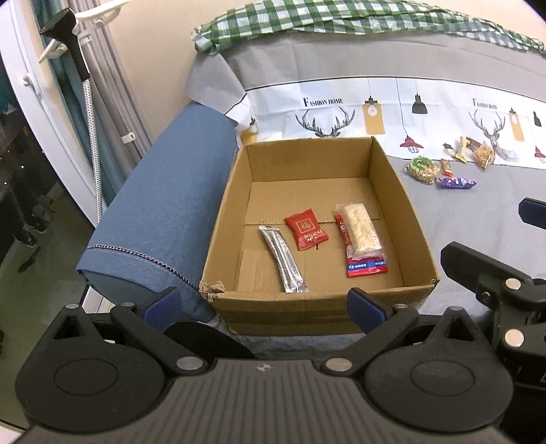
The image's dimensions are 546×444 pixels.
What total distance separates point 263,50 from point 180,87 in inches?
16.79

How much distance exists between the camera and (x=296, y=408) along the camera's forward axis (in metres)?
0.044

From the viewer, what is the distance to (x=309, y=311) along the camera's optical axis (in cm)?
28.6

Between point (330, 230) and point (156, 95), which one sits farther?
point (156, 95)

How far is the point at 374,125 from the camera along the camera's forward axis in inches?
27.25

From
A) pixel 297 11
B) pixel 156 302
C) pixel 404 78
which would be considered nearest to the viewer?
pixel 156 302

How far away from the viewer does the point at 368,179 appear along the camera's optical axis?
0.521m

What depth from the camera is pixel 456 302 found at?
0.323m

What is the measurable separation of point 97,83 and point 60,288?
1035 millimetres

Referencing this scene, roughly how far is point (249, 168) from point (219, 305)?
0.337 meters

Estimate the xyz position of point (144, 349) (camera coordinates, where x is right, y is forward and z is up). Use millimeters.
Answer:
(-37, 65, -38)

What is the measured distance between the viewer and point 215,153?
0.532m

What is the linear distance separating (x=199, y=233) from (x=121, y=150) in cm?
65.0

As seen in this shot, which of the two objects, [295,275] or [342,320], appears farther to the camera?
[295,275]

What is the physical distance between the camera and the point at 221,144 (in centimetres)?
56.8

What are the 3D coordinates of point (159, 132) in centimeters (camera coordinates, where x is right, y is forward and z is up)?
(-49.1, 104.5, 43.8)

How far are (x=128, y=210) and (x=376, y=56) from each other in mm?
781

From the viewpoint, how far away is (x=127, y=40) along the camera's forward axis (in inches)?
27.87

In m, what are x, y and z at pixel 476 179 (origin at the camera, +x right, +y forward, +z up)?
(0.565, 0.496, 0.129)

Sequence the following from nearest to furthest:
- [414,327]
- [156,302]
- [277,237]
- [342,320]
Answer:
[414,327] → [156,302] → [342,320] → [277,237]

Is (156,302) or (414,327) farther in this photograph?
(156,302)

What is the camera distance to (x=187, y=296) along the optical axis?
1.091 ft

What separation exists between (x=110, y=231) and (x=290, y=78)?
646 millimetres
